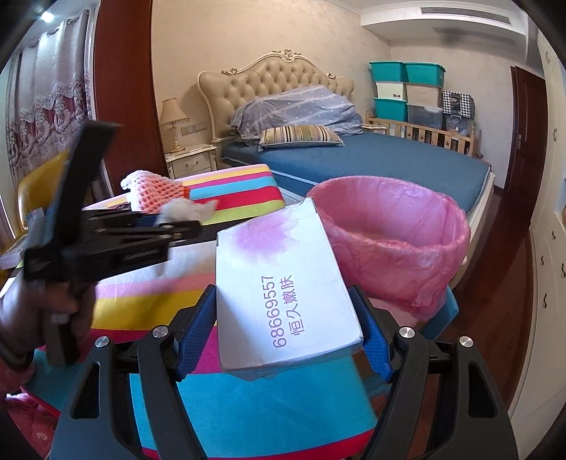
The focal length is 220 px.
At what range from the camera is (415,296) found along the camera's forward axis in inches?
7.66

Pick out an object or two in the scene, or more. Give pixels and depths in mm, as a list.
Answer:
- tissue (188, 209): 203 mm

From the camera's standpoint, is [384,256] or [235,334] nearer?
[235,334]

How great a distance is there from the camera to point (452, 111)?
6.031ft

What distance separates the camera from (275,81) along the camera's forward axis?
6.166ft

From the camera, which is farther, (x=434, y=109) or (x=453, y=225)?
(x=434, y=109)

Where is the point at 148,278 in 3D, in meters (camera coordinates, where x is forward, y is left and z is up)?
(0.212, 0.157, -0.050)

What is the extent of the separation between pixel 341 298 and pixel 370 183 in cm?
32.8

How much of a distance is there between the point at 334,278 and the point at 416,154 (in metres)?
1.461

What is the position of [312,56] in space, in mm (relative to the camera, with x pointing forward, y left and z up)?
(2035, -346, 2225)

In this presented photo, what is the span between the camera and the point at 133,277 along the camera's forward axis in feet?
0.700

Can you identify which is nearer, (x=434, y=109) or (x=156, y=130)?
(x=156, y=130)

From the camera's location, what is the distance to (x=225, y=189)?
421mm

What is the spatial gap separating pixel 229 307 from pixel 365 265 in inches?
5.46

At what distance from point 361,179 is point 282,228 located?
0.292m

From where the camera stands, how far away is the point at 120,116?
0.587 metres

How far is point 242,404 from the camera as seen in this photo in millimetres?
108

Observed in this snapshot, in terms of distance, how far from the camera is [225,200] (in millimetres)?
375
